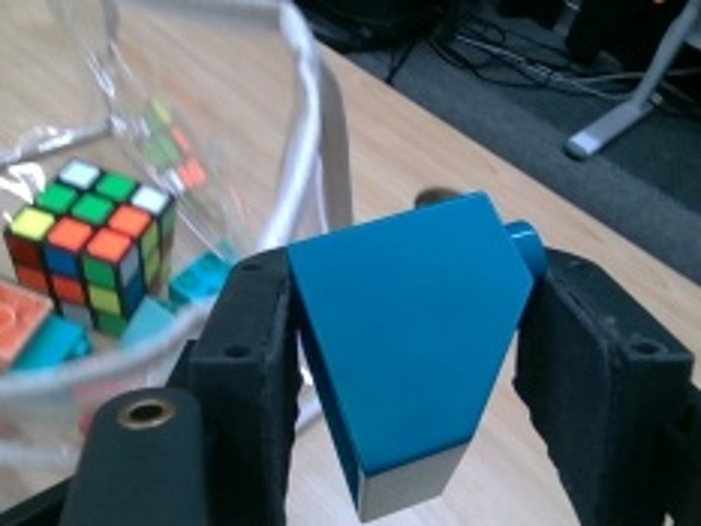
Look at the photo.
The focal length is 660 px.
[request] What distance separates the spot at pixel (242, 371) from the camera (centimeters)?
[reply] Looks like 7.0 centimeters.
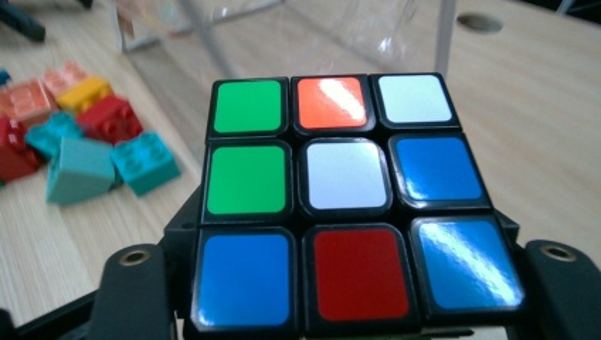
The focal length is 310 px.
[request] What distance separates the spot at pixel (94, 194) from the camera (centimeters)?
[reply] Looks like 19.9 centimeters.
